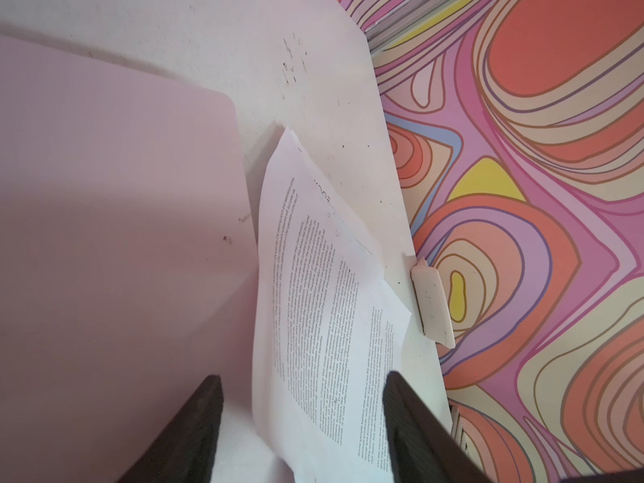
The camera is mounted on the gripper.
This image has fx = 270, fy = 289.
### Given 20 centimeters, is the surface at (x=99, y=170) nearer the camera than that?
yes

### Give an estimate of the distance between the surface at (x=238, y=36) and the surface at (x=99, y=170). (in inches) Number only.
7.2

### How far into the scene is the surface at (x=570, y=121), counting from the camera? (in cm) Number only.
45.1

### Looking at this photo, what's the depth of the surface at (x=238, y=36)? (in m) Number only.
0.208

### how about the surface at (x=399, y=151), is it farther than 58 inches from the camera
no

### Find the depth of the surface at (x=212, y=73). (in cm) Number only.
17.8

